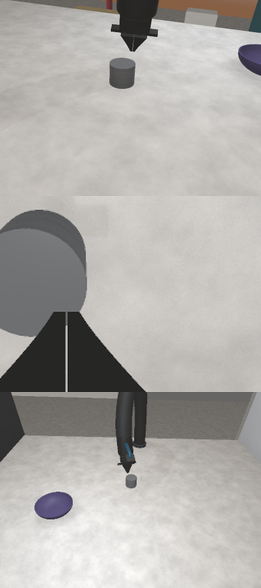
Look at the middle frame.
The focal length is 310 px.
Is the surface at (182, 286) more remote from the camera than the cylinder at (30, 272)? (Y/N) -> Y
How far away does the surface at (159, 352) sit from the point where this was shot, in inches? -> 8.6 inches
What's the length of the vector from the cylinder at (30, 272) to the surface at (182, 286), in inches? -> 4.0 inches
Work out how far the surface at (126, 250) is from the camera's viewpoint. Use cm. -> 18.5 centimeters
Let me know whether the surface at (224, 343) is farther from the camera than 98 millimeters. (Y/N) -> Y
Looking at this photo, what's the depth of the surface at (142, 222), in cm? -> 18.0 centimeters
